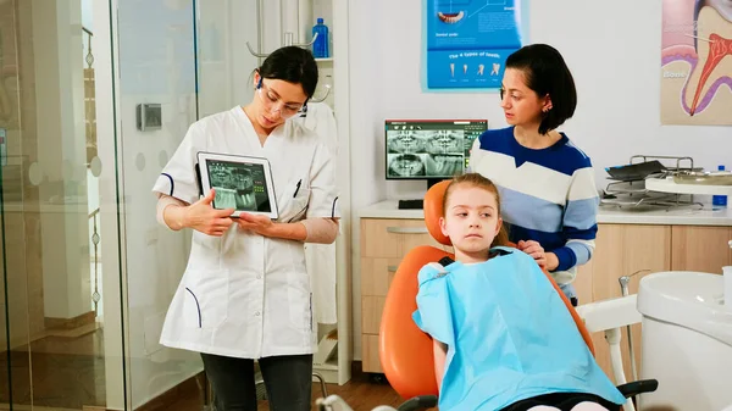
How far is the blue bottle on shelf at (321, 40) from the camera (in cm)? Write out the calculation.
Edge pixels: (320, 17), (320, 58)
Physical size ≈ 18.3 cm
Size in the image = 58 - 17 = 41 px
Focal length ≈ 860 px
Depth = focal length × physical size / size in the image = 860 × 18.3 / 41 = 383.9 cm
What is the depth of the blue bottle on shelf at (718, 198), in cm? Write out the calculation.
Edge pixels: (719, 165), (719, 206)
Physical size ≈ 17.7 cm
Size in the image = 206 - 165 = 41 px
Depth = focal length × physical size / size in the image = 860 × 17.7 / 41 = 371.3 cm
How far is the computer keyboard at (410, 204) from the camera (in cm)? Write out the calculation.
Edge pixels: (398, 204), (423, 204)
Physical size ≈ 11.0 cm
Size in the image = 423 - 398 = 25 px
Depth = focal length × physical size / size in the image = 860 × 11.0 / 25 = 378.4 cm
